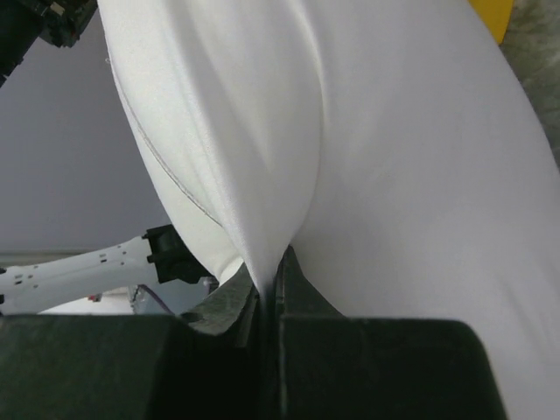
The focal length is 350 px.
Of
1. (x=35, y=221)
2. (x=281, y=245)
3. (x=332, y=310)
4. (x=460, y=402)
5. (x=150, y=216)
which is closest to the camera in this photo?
(x=460, y=402)

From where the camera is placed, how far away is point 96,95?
63.6 centimetres

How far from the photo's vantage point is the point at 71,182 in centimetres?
71.2

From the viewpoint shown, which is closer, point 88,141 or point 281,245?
point 281,245

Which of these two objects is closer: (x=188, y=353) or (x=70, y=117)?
(x=188, y=353)

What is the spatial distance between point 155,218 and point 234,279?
83.2 cm

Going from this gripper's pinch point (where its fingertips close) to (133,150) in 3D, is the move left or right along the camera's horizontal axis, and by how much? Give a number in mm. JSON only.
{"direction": "left", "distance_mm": 325}

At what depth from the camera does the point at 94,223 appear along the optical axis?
79.6 centimetres

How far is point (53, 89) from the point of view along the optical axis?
598mm

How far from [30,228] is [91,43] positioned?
0.420 metres

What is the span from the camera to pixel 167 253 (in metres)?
0.524

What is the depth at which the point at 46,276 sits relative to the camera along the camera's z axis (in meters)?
0.465

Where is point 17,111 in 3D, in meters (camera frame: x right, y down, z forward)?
(-0.470, -0.169, 0.593)

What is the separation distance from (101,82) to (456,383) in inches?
29.02

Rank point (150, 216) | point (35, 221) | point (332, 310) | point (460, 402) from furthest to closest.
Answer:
point (150, 216)
point (35, 221)
point (332, 310)
point (460, 402)

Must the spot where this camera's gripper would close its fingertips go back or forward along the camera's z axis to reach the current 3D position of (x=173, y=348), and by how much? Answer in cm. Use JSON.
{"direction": "back", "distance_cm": 11.5}

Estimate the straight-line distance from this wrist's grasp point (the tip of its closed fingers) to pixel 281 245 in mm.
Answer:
23

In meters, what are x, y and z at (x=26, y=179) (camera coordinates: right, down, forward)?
(-0.512, -0.056, 0.668)

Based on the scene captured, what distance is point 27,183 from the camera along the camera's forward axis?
2.207ft

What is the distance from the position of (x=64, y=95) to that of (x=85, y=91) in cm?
3.5

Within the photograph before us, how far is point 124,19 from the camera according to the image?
13.6 cm

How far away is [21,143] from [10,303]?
13.07 inches

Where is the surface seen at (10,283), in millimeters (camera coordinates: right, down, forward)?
(-365, 98, 447)

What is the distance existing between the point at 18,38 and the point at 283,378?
0.400 metres

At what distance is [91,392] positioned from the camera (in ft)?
0.097

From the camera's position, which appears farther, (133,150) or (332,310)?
(133,150)

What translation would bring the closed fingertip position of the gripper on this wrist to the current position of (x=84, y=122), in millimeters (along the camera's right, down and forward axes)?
(-384, -182, 505)
